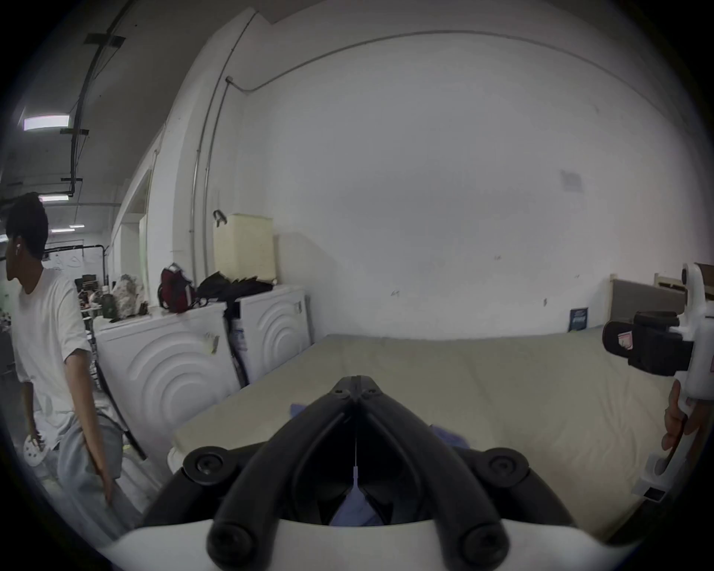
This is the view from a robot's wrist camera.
Prompt: Compared with the point at (310, 270), is the point at (280, 424) closer to the camera? Yes or no?
Response: Yes.

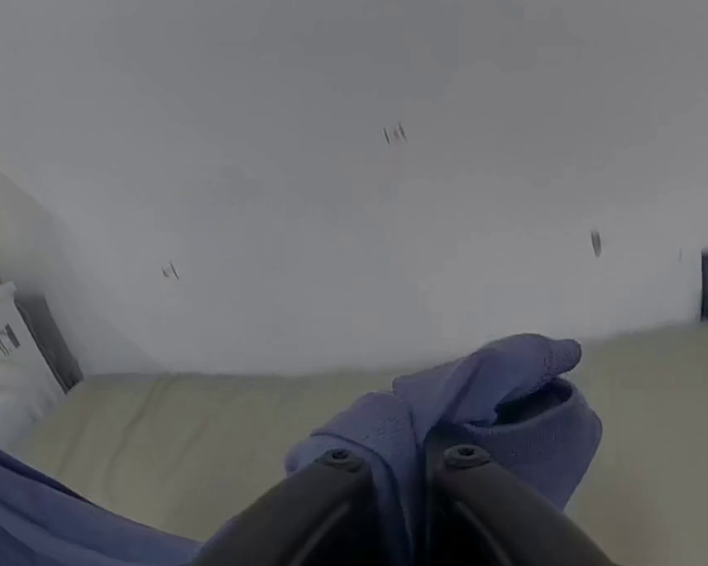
Prompt: Compared with the point at (657, 64), is the point at (477, 334) closer to the camera? Yes or no?
Response: No.

